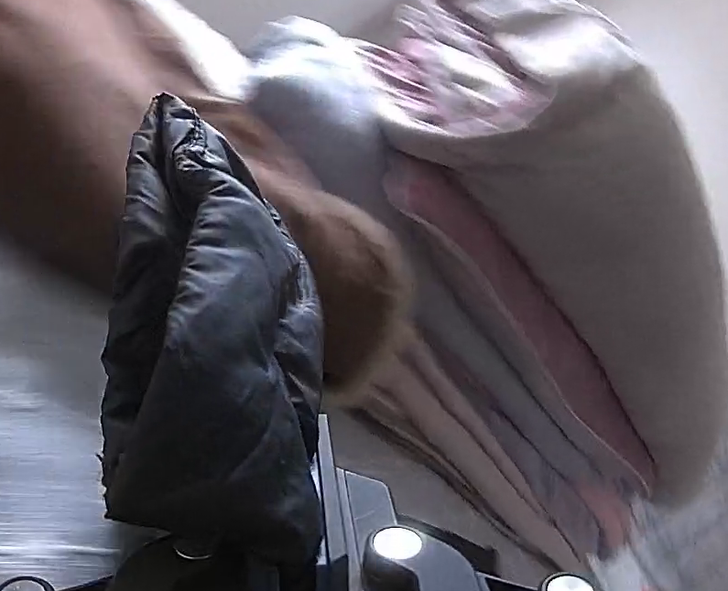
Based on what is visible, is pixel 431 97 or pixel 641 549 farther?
pixel 641 549

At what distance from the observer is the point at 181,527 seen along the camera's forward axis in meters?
0.08

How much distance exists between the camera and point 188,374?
2.94 inches

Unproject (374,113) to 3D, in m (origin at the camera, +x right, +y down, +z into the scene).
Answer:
(0.016, -0.202, 0.613)

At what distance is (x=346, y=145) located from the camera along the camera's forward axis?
23.12 inches

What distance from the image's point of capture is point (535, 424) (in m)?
0.81

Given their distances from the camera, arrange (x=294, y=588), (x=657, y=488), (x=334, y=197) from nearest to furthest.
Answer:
1. (x=294, y=588)
2. (x=334, y=197)
3. (x=657, y=488)

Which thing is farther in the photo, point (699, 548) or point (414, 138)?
point (699, 548)

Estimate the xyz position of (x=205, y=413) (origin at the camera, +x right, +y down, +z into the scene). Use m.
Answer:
(-0.022, 0.016, 0.075)

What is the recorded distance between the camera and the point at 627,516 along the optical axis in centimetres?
101.9

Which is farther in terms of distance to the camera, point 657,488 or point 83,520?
point 657,488

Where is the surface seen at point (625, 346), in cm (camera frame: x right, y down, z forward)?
(35.7, 6.7, 71.2)

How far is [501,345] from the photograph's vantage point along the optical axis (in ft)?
2.33

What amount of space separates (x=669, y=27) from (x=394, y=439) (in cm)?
305.4

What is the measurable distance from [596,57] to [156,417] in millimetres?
558

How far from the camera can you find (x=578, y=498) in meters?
0.93

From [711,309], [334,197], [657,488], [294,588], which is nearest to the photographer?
[294,588]

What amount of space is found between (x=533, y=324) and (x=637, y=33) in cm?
285.3

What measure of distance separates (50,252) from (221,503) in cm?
31.0

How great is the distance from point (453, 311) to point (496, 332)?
7.0cm

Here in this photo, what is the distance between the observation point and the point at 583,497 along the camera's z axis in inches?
36.94

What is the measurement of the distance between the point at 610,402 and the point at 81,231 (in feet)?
2.54

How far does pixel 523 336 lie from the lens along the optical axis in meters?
0.69
